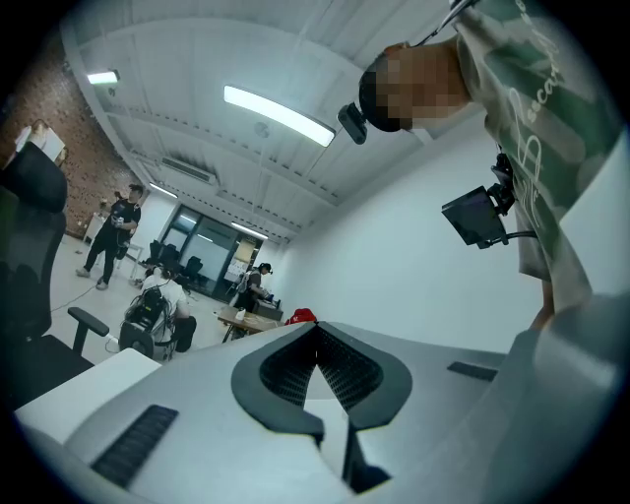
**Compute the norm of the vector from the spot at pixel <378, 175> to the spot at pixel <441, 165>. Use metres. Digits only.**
0.96

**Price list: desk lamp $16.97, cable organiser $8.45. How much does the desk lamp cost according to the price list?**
The desk lamp costs $16.97.

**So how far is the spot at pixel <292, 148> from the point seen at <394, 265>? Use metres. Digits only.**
2.04

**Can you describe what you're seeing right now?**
I see a bright office-like room through a wide-angle view, with my gripper's dark jaws in front, a person in a green and white patterned shirt close by on the right, and several other people and some chairs and tables further back.

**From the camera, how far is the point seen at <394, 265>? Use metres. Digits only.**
1.07

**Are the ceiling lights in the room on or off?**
On

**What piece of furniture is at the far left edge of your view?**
A black office chair

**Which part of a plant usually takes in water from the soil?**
The roots

